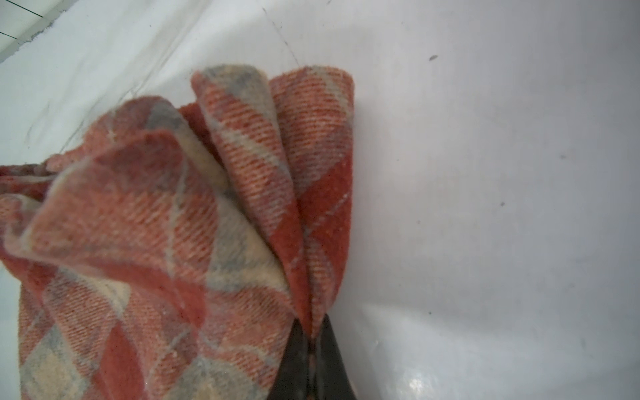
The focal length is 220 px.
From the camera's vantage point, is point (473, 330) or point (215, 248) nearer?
point (215, 248)

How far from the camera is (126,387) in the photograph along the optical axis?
0.11 metres

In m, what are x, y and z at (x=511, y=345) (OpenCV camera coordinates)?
(0.073, 0.050, 0.082)

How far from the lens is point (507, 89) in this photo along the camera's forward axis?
80mm

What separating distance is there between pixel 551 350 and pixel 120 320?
7.09 inches

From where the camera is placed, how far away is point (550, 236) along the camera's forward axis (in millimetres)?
77

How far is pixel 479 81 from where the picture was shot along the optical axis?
8.2 cm

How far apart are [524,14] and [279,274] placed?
118 millimetres

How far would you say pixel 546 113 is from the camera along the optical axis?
0.08 m

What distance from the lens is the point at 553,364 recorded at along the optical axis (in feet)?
0.25

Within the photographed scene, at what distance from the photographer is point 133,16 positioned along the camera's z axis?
144mm

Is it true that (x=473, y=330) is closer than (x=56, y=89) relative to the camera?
Yes

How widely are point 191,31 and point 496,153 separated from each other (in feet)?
0.53

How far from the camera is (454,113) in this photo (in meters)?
0.09

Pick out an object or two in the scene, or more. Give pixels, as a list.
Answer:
- cloth [173,242]

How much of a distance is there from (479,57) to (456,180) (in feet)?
0.14

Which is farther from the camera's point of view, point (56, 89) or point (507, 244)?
point (56, 89)

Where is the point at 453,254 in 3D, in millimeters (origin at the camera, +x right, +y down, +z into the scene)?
(55, 20, 87)
